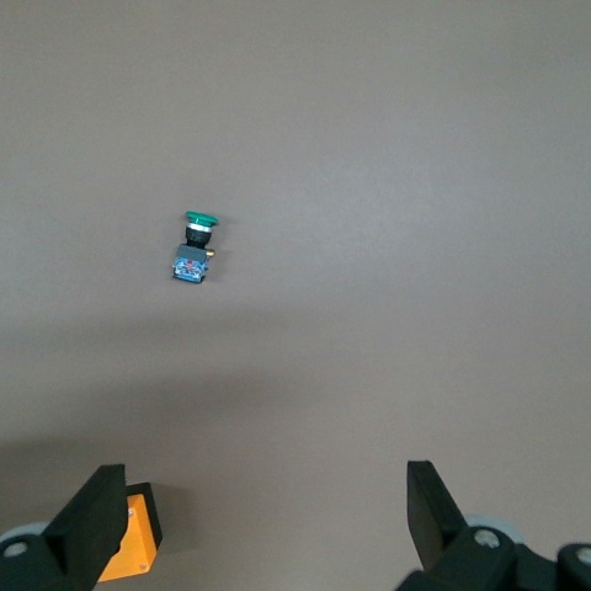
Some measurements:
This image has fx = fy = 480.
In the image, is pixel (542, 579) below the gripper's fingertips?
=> Yes.
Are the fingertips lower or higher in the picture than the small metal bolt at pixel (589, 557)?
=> In the picture, the fingertips appear higher than the small metal bolt at pixel (589, 557).
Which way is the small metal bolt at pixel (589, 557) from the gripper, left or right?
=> To bring the tool in line with the small metal bolt at pixel (589, 557), nudge it right.
